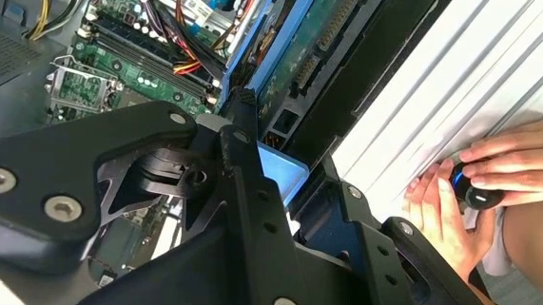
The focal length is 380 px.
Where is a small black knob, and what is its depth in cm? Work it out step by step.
Pixel: (477, 199)
Opposite edges: (452, 173), (494, 206)
Span in pixels = √((494 - 452)² + (206 - 173)²) = 53 px
Physical span ≈ 6.0 cm
Depth = focal length · physical span / span in pixels = 380 · 6.0 / 53 = 43.0 cm
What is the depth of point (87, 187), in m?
0.072
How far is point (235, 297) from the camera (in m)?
0.067
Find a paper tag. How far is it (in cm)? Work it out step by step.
Pixel: (203, 11)
Opposite edges: (186, 2), (206, 18)
Span in pixels = √((206 - 186)² + (18 - 2)²) = 26 px
Physical span ≈ 2.3 cm
Depth = focal length · physical span / span in pixels = 380 · 2.3 / 26 = 33.6 cm
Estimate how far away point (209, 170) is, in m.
0.110
